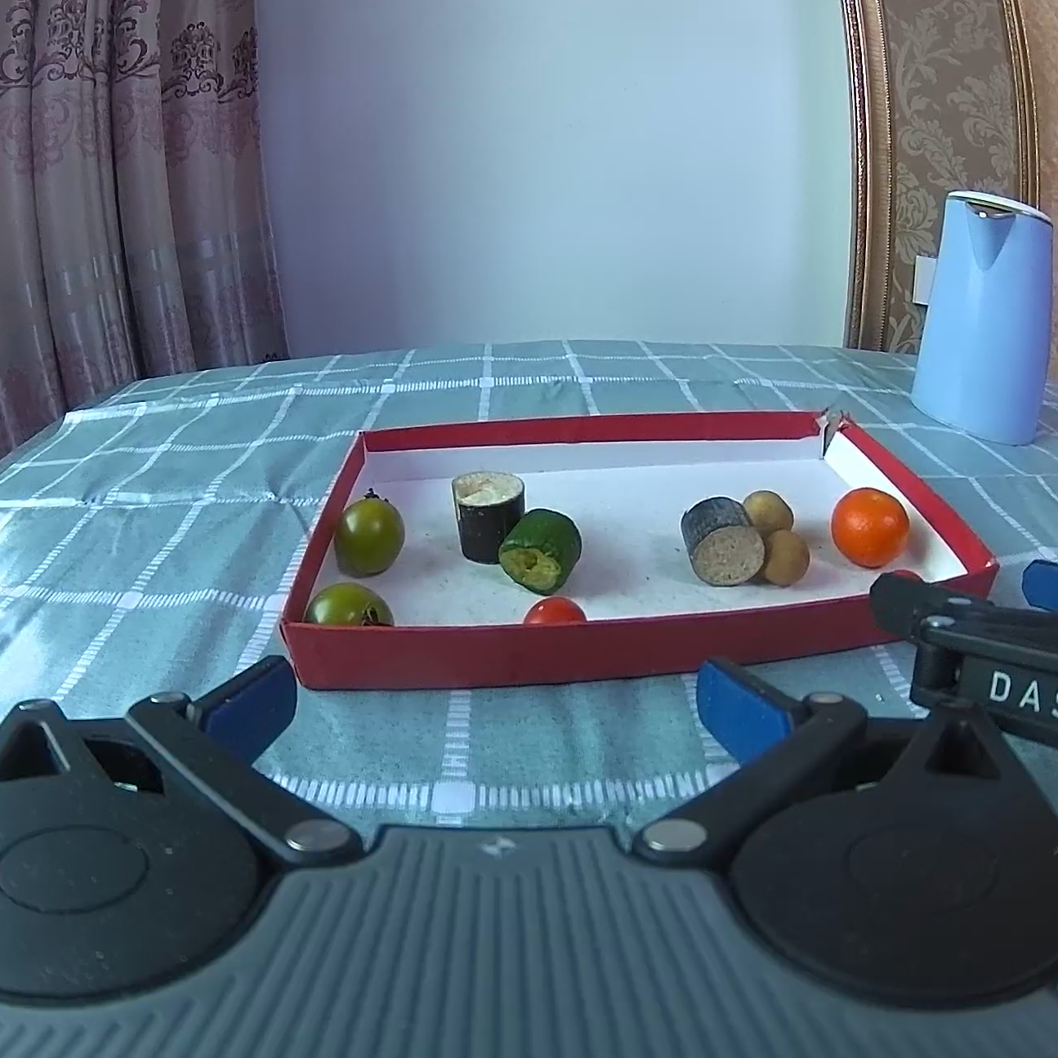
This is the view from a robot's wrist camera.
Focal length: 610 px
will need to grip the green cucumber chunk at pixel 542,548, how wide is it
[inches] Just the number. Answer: 1.3
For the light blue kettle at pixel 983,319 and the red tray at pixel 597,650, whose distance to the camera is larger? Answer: light blue kettle
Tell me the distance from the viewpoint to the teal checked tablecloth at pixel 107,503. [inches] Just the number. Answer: 14.8
